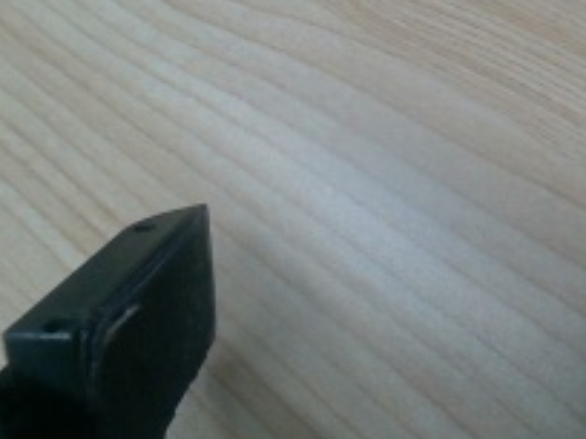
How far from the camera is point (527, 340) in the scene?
0.101 metres

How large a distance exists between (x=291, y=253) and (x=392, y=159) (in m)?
0.028

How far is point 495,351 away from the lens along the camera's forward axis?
101mm

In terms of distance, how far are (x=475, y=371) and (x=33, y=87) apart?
112 millimetres

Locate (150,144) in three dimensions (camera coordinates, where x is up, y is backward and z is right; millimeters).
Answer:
(15, -134, -28)

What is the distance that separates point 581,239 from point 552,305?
0.015 m

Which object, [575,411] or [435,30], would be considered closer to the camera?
[575,411]

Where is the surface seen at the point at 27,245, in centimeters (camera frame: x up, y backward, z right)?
(-0.5, -12.6, -4.9)

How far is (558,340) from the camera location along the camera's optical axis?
10.1 centimetres

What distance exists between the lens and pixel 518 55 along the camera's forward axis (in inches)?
5.23

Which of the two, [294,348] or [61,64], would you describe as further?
[61,64]

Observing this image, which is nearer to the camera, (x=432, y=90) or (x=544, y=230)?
(x=544, y=230)

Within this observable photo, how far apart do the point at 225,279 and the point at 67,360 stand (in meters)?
0.055

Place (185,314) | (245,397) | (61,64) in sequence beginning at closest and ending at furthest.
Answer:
(185,314)
(245,397)
(61,64)

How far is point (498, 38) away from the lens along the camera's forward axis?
0.136 metres

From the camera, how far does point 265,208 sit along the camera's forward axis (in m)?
0.122

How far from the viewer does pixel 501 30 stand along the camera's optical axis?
0.451 ft

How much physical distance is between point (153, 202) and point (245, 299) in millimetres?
29

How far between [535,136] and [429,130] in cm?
2.2

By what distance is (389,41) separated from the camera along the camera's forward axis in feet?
0.460

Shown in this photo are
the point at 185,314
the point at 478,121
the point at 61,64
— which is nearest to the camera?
the point at 185,314

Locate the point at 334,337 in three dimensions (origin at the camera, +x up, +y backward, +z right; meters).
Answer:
(-0.020, -0.107, 0.007)

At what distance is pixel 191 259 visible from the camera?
0.279ft
